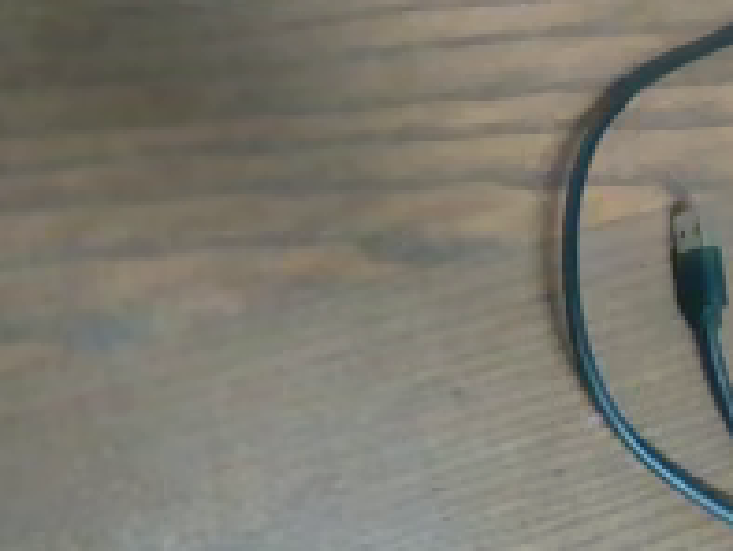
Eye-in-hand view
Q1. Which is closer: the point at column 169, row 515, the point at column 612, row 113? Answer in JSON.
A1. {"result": "point at column 169, row 515"}

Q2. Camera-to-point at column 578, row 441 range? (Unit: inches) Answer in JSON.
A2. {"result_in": 12.9}

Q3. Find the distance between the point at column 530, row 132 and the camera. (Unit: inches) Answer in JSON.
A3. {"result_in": 13.7}

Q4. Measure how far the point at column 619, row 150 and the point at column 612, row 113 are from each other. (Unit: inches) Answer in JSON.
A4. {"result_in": 0.5}

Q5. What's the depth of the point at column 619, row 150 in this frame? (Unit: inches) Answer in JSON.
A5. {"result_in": 13.8}

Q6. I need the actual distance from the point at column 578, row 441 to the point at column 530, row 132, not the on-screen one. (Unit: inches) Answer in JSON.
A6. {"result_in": 3.5}

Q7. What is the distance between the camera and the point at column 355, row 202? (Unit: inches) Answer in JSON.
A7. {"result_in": 13.1}

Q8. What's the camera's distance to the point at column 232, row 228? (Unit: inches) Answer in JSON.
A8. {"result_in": 12.8}

